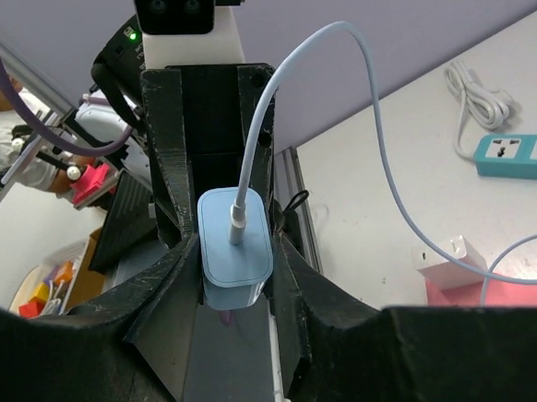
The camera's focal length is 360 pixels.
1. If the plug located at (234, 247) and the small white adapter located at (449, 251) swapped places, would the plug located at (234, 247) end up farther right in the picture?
yes
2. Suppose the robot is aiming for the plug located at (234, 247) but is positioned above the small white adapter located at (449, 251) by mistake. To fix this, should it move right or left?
left
